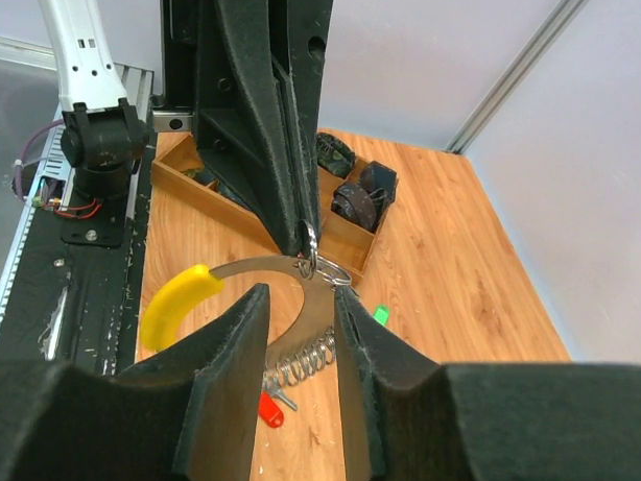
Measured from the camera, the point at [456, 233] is 31.7 inches away.
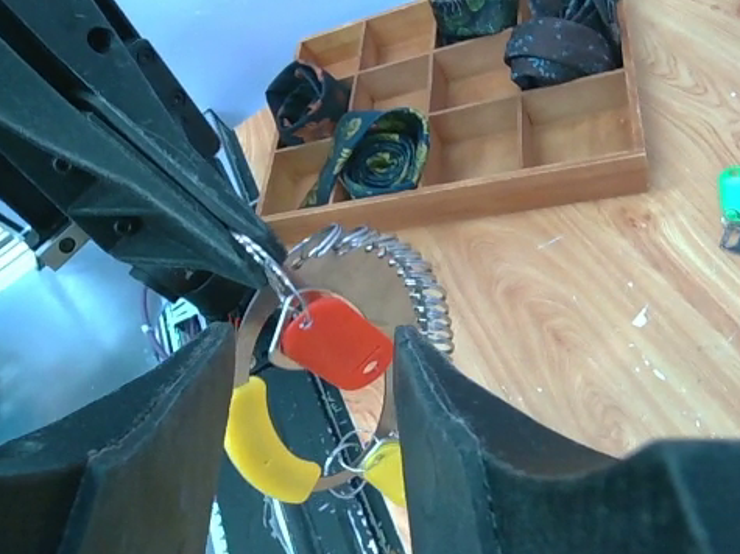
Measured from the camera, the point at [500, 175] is 19.4 inches away.
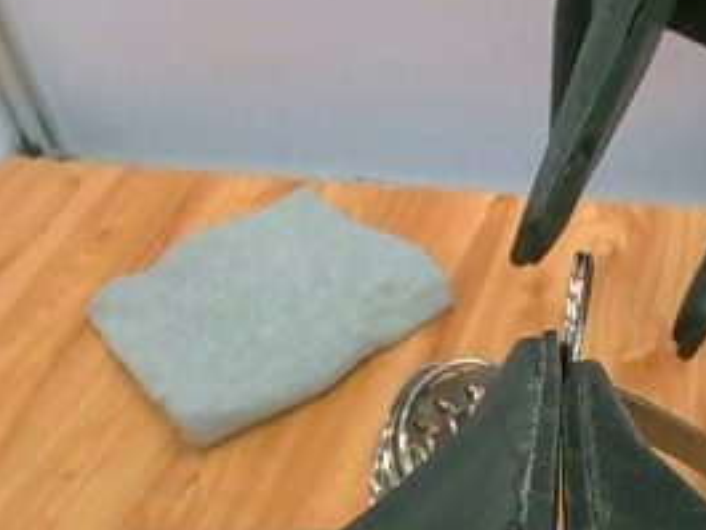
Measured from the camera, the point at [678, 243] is 27.9 inches away.
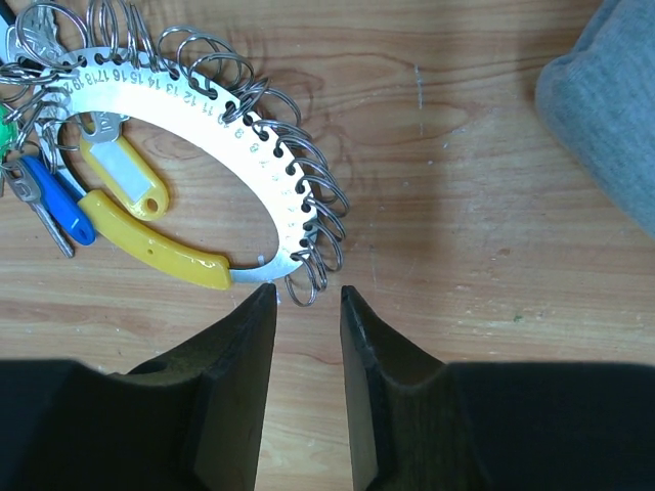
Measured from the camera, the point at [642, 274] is 5.7 inches away.
